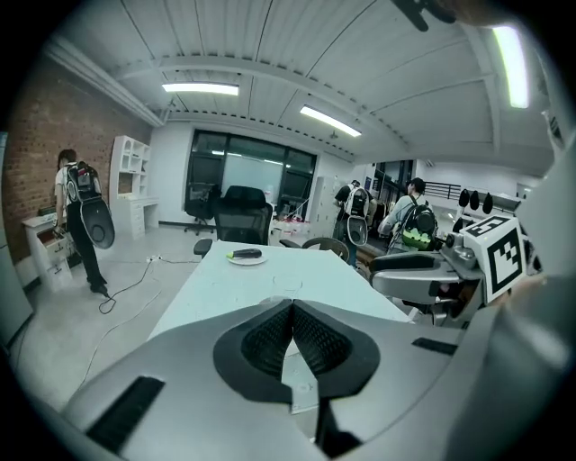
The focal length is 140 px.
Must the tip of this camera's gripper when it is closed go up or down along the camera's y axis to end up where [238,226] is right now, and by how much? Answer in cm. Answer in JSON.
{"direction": "up", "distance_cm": 10.1}

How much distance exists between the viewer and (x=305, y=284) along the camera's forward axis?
1.584ft

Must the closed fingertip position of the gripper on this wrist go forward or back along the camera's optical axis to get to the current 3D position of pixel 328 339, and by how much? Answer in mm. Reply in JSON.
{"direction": "back", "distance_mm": 48}

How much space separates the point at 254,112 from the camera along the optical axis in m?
2.363

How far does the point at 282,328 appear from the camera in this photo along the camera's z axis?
0.084m

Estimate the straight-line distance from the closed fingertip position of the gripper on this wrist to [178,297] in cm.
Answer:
37.0

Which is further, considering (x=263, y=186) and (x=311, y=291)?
(x=263, y=186)

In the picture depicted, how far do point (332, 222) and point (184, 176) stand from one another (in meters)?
4.019

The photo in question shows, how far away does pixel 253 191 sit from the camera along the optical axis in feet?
3.614

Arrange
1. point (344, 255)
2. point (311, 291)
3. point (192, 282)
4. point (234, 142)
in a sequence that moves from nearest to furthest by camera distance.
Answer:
point (192, 282)
point (311, 291)
point (344, 255)
point (234, 142)

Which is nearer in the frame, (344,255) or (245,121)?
(344,255)

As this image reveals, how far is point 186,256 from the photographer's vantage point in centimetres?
172.3

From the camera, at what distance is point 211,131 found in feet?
9.208

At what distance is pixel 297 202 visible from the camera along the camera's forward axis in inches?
157.65

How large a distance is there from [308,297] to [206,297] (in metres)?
0.303

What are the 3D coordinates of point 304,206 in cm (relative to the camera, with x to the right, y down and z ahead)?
(44.9, -77.9, 407.9)

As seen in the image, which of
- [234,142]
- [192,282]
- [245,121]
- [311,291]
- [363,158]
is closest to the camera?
[192,282]

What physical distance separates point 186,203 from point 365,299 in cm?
398.6

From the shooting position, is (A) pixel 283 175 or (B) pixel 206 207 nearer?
(B) pixel 206 207

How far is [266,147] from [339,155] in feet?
7.009

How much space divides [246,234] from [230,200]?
0.310 m

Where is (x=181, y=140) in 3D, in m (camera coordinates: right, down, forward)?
(-2.616, -2.228, 2.381)

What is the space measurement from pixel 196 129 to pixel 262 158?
1983 mm

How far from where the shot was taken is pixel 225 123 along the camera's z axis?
8.359 ft

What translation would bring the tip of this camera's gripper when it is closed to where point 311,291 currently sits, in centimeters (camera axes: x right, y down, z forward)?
(6.8, 15.1, 33.4)

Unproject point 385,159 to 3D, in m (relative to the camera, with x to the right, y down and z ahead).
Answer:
(2.456, -1.861, 2.825)

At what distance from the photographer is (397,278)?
117 millimetres
